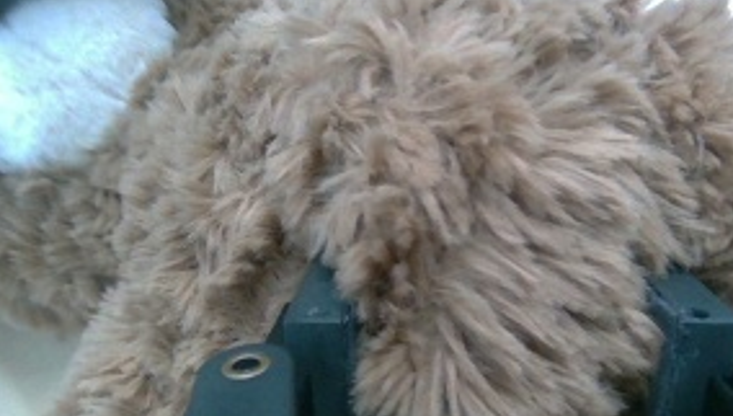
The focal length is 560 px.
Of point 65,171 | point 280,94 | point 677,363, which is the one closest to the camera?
point 677,363

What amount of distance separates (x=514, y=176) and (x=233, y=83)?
0.173ft

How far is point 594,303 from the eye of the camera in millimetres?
70

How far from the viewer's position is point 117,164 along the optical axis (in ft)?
0.464

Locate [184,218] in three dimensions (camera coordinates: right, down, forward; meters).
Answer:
(-0.031, 0.002, 0.101)

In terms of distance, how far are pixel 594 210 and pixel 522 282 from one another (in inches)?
0.54

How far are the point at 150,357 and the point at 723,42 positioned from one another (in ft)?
0.344

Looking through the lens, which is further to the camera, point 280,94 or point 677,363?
point 280,94

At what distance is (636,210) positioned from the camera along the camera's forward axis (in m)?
0.072

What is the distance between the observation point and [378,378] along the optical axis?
7.2 cm

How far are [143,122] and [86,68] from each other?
35mm

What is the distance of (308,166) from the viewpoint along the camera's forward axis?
0.271ft

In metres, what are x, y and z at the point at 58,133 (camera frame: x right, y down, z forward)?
(-0.074, -0.018, 0.148)

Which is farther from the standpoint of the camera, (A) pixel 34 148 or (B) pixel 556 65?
(A) pixel 34 148

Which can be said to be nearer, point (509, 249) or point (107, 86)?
point (509, 249)

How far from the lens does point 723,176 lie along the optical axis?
0.074m

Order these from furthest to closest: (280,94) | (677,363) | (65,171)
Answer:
(65,171) → (280,94) → (677,363)

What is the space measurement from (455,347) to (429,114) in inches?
1.22

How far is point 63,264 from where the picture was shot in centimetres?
15.1

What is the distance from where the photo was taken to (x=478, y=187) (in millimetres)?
74

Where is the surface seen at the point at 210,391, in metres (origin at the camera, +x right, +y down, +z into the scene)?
(-0.018, 0.021, 0.066)

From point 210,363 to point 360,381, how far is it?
0.061 feet

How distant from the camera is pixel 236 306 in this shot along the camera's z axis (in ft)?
0.304
